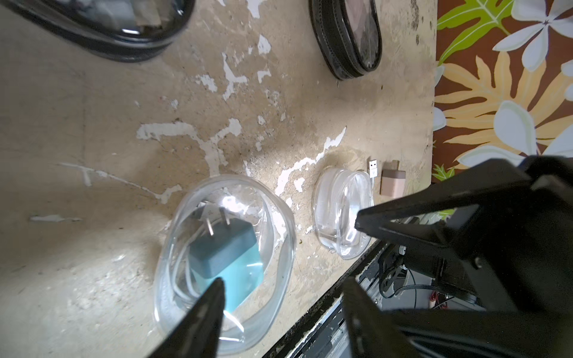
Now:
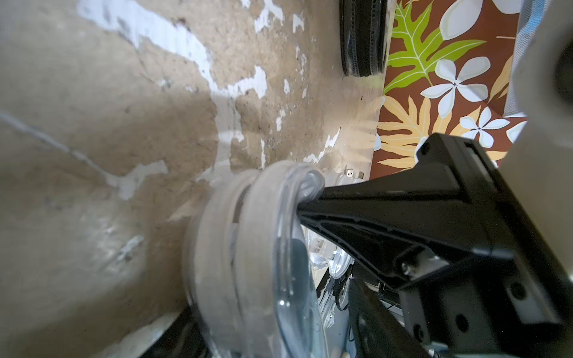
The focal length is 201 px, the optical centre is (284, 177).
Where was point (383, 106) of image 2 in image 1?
[443, 77]
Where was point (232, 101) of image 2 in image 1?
[215, 145]
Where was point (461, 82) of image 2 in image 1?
[556, 17]
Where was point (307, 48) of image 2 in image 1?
[278, 85]
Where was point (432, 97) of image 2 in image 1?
[511, 48]
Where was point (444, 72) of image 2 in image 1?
[526, 12]
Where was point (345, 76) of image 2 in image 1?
[341, 81]
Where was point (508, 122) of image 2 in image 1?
out of view
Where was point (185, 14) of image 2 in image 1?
[178, 115]
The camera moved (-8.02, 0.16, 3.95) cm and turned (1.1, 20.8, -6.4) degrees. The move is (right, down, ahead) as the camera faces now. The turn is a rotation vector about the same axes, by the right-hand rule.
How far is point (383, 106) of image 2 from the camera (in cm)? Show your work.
Same point in image 1: (443, 77)
Lens distortion: small, but non-square pixels can throw off triangulation
Depth: about 64.2 cm
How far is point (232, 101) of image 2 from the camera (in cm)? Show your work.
Same point in image 1: (215, 145)
Lens distortion: small
With the camera's turn undone = (215, 145) rotated by (-1.1, -20.8, 6.4) degrees = (123, 128)
Shift in x = 123 - 232 = -109 px
Pixels from centre = 123 - 284 = -161 px
Depth = (focal length * move right - pixels from centre * move ahead) / shift = (201 * (-8.02) - (-161) * 3.95) / (-109) = (-1612.02 - (-635.95)) / (-109) = -976.07 / (-109) = 9.0 cm
